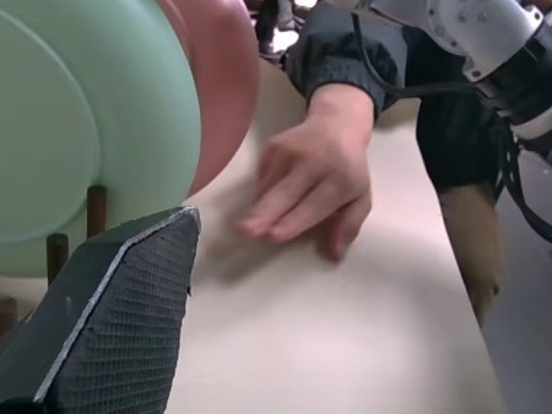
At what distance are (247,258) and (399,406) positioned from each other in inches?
5.71

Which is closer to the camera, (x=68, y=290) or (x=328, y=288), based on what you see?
(x=68, y=290)

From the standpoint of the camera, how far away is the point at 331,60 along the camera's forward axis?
0.554 m

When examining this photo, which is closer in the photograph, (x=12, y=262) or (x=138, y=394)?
(x=138, y=394)

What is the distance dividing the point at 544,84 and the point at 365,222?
0.185 m

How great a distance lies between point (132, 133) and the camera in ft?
0.849

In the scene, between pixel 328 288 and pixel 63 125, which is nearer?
pixel 63 125

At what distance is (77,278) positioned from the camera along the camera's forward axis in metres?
0.073

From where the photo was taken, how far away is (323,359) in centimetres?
33.2

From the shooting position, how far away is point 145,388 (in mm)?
80

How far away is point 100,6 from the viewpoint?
232 millimetres

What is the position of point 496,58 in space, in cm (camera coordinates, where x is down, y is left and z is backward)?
(-9.3, -13.7, -33.8)

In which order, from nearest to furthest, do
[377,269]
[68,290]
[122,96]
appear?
[68,290], [122,96], [377,269]

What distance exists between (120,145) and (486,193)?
30.74 inches

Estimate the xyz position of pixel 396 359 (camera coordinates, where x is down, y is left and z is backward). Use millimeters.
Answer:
(92, -72, -340)

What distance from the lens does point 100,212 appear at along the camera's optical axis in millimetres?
279

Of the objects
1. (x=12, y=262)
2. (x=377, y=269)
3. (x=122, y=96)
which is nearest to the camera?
(x=122, y=96)

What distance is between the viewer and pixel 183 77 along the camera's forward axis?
0.871 feet

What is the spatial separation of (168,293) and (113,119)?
0.179 meters

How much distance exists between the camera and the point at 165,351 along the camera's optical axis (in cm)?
8.8

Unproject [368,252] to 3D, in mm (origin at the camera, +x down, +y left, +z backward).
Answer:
(35, -70, -429)

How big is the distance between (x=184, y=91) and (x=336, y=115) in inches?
8.56

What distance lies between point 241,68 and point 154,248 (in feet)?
0.911
